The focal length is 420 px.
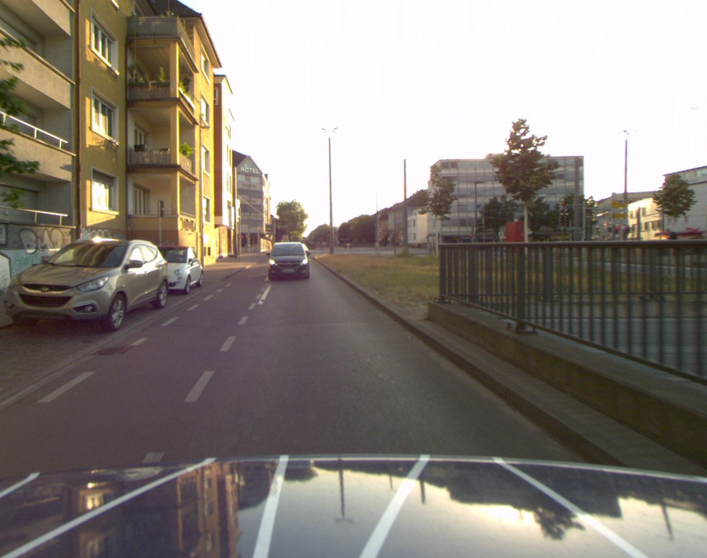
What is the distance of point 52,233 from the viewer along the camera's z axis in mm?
12846

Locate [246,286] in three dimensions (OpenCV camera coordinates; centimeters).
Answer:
(-427, 30, 1597)

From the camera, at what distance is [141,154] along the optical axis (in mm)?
19230

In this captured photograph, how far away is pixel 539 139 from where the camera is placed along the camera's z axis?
55.9 ft

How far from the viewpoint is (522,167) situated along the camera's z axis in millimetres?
17749

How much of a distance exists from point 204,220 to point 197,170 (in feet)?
10.1

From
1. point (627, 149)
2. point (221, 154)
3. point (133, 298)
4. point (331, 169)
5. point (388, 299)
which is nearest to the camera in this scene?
point (133, 298)

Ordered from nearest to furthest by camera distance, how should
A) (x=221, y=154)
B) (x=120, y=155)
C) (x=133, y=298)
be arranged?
(x=133, y=298)
(x=120, y=155)
(x=221, y=154)

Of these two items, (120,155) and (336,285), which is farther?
(120,155)

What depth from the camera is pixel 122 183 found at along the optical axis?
60.1ft

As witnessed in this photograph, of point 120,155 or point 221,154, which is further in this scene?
point 221,154

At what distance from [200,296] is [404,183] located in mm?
25517

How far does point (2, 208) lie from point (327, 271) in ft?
63.5

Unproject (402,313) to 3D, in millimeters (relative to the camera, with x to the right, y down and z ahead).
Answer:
(993, 733, 9395)

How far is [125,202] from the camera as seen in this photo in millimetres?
18762

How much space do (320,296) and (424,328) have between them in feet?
18.8

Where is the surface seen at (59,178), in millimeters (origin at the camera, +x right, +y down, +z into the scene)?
(-10472, -3562, 13128)

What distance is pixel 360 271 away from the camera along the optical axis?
2043 centimetres

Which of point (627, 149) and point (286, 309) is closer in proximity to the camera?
point (286, 309)

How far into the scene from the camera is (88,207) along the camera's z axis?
15.2 m

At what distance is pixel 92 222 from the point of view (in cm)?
1550

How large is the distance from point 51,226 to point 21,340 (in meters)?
8.65

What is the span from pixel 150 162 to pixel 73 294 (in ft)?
51.3
